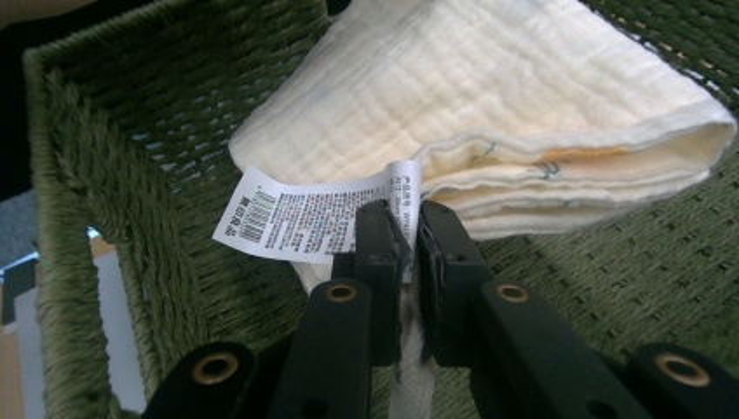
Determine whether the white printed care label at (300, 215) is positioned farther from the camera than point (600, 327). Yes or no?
no
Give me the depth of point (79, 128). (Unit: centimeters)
Its depth is about 17.7 centimeters.
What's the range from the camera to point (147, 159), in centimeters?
Depth: 23.8 centimeters.
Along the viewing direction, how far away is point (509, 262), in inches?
8.6 inches.
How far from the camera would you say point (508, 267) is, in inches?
About 8.5 inches from the camera.
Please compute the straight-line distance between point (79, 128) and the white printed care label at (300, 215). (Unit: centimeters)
Best guess: 11.9 centimeters.
